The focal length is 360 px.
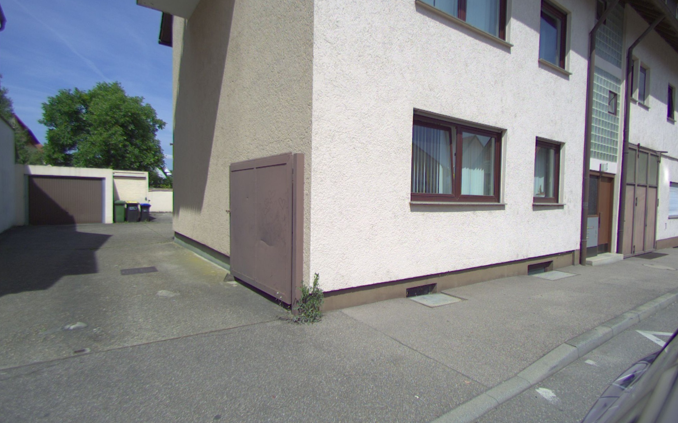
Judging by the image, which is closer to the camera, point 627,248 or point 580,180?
point 580,180

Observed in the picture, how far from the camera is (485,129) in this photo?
6259 millimetres

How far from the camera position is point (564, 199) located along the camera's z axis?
7.97m

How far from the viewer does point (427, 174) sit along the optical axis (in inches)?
227

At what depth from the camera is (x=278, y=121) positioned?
4910 millimetres

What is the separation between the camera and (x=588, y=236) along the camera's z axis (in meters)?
8.83

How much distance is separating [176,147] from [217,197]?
171 inches

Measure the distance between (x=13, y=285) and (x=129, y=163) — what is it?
103ft

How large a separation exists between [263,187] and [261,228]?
58 centimetres

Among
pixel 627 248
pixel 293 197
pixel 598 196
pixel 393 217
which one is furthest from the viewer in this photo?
pixel 627 248

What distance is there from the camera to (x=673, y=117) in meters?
12.4

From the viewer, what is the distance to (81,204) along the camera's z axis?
1669cm

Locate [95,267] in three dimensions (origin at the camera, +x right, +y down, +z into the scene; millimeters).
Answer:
(-4902, 1084, 7139)

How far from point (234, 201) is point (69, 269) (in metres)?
3.74

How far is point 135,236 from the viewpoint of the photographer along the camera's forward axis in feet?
40.6

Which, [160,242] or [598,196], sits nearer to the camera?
[598,196]

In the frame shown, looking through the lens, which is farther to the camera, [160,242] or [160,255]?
[160,242]

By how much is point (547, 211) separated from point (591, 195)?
2.05 metres

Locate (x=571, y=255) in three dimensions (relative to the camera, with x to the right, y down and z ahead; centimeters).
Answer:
(542, 100, 837)

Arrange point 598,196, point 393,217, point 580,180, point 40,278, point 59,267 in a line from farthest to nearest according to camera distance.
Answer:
1. point 598,196
2. point 580,180
3. point 59,267
4. point 40,278
5. point 393,217

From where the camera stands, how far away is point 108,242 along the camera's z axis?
36.3 feet

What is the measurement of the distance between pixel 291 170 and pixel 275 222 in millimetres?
766

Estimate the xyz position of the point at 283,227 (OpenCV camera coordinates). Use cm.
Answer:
(-72, 19, 459)
